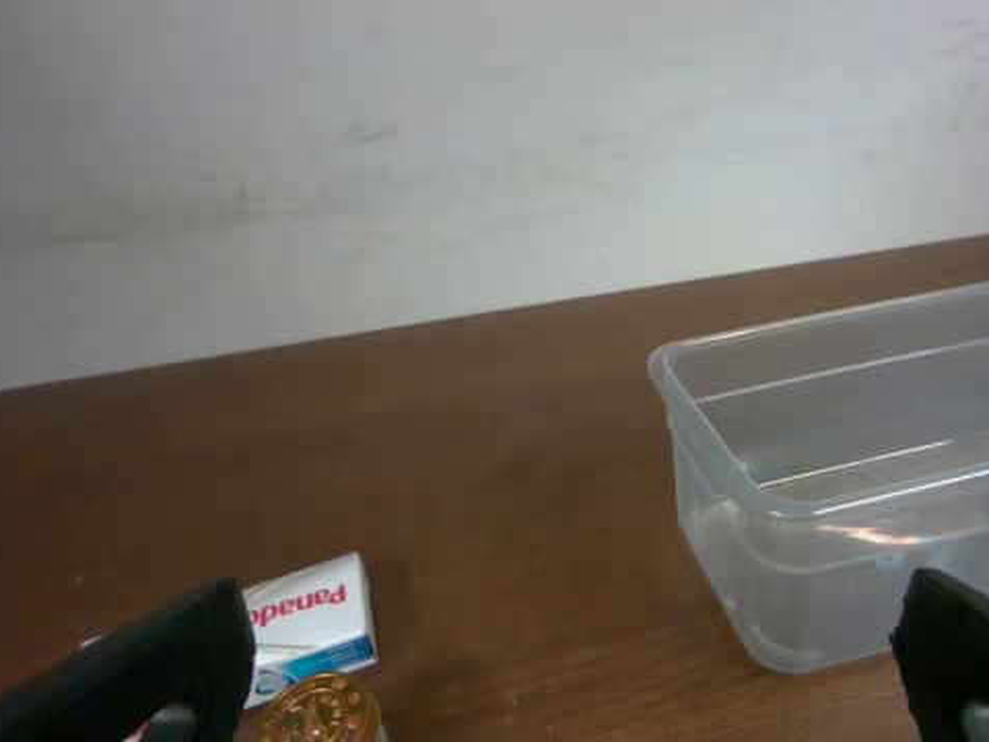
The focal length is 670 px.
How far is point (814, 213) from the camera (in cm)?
65.0
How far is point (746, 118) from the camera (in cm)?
59.4
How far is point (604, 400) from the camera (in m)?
0.48
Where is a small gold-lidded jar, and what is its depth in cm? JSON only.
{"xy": [324, 710], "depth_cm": 22.1}
